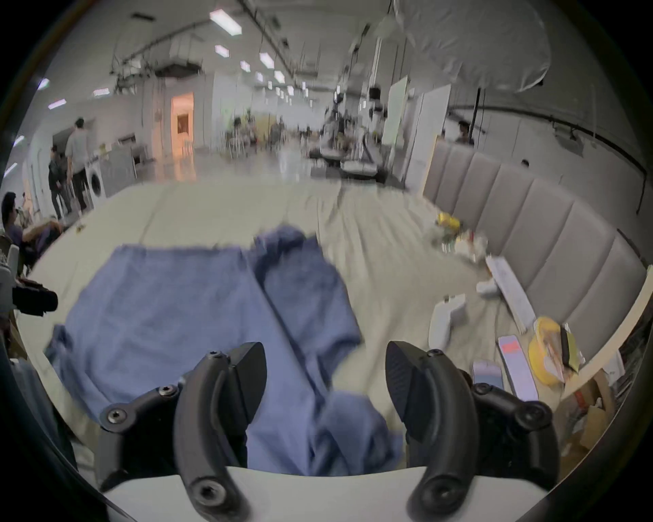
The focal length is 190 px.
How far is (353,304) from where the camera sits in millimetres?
348

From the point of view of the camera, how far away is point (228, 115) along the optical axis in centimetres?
458.9

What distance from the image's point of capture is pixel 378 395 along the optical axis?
0.218m

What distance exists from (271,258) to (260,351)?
0.324 metres

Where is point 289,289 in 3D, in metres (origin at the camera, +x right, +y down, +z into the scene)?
(-0.070, 0.053, 0.359)

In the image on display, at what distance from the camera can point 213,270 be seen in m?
0.368

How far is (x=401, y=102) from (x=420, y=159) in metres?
1.462

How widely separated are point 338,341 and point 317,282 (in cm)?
13.1

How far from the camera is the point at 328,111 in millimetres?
3037

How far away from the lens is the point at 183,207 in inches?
23.74

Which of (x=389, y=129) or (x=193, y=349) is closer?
(x=193, y=349)

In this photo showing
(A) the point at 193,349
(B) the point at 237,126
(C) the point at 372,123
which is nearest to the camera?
(A) the point at 193,349

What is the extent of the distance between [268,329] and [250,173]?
3.678 m

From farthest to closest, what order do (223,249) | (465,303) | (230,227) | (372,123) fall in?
1. (372,123)
2. (230,227)
3. (223,249)
4. (465,303)

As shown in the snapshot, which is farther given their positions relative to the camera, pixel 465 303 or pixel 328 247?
pixel 328 247

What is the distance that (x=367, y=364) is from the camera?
25.7 cm

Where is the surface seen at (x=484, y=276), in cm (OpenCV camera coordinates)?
(48.1, 4.6, 46.0)

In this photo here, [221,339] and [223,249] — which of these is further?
[223,249]

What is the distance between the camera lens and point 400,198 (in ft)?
3.032

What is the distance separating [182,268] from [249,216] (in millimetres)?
283

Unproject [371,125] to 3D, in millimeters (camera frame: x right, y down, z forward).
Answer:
(598, -1840, 2153)

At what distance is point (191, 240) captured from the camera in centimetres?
43.9

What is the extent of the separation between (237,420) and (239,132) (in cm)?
653.9
